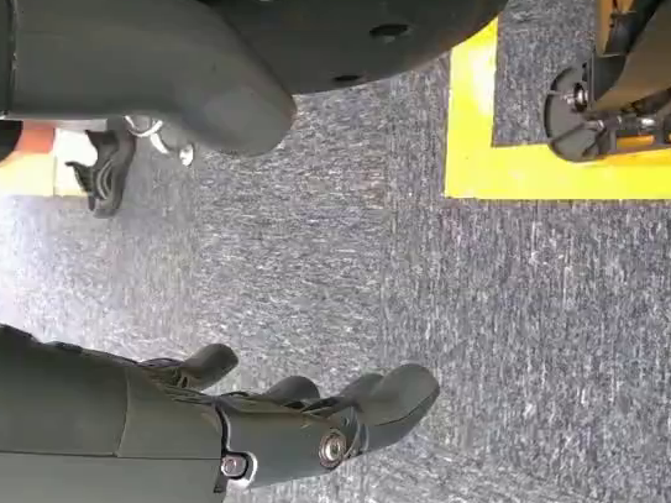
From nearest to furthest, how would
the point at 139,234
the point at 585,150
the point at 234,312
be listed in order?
1. the point at 585,150
2. the point at 234,312
3. the point at 139,234

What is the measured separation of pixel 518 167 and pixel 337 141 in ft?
0.965

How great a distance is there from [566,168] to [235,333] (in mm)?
656

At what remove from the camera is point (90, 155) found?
1.365 m

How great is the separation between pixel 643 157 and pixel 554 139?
3.37 inches

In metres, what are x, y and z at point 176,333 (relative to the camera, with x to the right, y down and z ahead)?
(-0.356, 0.182, 1.167)

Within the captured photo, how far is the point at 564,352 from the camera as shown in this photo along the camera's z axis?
59.6cm

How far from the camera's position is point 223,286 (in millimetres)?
1045

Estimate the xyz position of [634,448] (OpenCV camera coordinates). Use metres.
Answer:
(0.294, 0.194, 0.550)

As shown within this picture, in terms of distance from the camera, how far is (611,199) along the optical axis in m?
0.564

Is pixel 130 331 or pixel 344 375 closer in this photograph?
pixel 344 375

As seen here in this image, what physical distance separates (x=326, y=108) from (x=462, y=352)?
42.5 centimetres

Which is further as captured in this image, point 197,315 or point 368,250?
point 197,315

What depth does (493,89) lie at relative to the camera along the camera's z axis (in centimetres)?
65.4

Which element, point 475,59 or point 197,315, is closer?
point 475,59

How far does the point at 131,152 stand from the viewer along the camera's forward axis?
51.86 inches

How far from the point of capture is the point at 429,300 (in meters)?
0.715

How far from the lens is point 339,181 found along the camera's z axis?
0.826 metres

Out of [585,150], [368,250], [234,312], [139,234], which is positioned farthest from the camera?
[139,234]

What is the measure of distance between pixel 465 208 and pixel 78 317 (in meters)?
1.335

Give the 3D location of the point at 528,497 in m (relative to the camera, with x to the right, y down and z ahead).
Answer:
(0.218, 0.281, 0.625)

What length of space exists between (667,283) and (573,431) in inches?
7.22

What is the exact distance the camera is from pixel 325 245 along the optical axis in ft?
2.778
